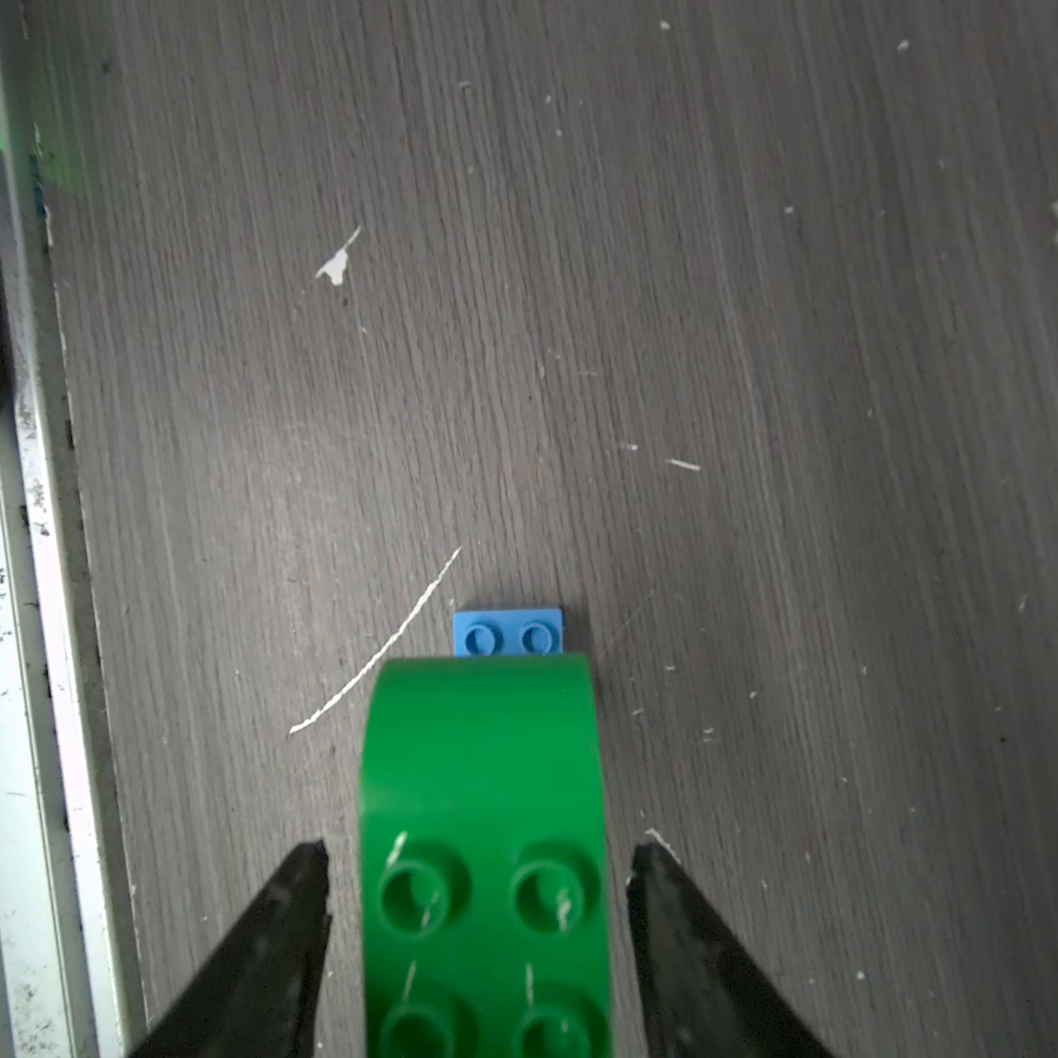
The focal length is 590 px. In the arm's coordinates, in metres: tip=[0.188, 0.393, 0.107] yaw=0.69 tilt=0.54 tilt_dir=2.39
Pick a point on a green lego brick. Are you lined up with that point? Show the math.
Green lego brick: pixel (482, 773)
Going straight down, the gripper lands at: (494, 871)
Gap right in the image ≈ 0.000 m
Gap up in the image ≈ 0.020 m
Image right, in the arm's axes = (cos(yaw), sin(yaw)) = (cos(0.69), sin(0.69)) = (0.771, 0.637)
Image up, in the arm's axes = (-sin(yaw), cos(yaw)) = (-0.637, 0.771)
Move = gap right × image right + gap up × image up = 0.000 × (0.771, 0.637) + 0.020 × (-0.637, 0.771) = (-0.013, 0.015) m
Goal = tip + move = (0.188, 0.393) + (-0.013, 0.015) = (0.175, 0.408) m
Length of the move = √((-0.013)² + 0.015²) = 0.01985 m
Lined up (within 0.02 m)? 0.01985 < 0.02, so yes
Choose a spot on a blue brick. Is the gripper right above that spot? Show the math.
Blue brick: pixel (495, 633)
Going straight down, the gripper lands at: (494, 871)
Gap right in the image ≈ -0.006 m
Gap up in the image ≈ 0.029 m
Image right, in the arm's axes = (cos(yaw), sin(yaw)) = (cos(0.69), sin(0.69)) = (0.771, 0.637)
Image up, in the arm's axes = (-sin(yaw), cos(yaw)) = (-0.637, 0.771)
Move = gap right × image right + gap up × image up = -0.006 × (0.771, 0.637) + 0.029 × (-0.637, 0.771) = (-0.023, 0.019) m
Goal = tip + move = (0.188, 0.393) + (-0.023, 0.019) = (0.165, 0.412) m
Length of the move = √((-0.023)² + 0.019²) = 0.030 m
Lined up (within 0.02 m)? 0.030 ≥ 0.02, so no
